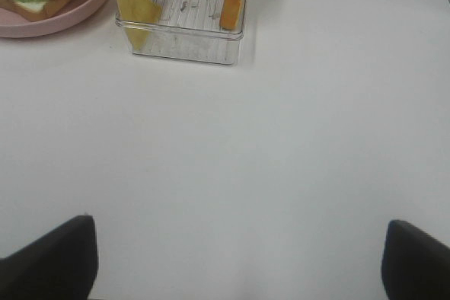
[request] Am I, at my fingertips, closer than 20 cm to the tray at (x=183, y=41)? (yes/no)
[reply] No.
